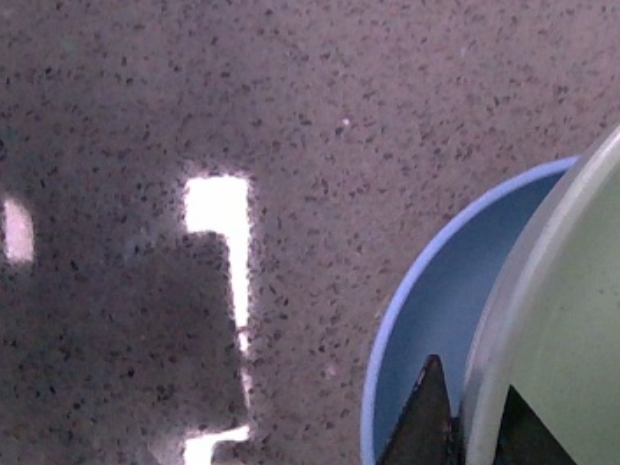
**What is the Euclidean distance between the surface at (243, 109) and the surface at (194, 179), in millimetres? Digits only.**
29

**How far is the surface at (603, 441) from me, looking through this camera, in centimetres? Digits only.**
11.5

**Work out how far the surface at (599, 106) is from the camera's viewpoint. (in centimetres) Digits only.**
23.3

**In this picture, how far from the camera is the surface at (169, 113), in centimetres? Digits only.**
24.6

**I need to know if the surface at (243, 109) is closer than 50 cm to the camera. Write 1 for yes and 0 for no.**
1

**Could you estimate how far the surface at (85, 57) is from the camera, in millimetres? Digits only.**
251

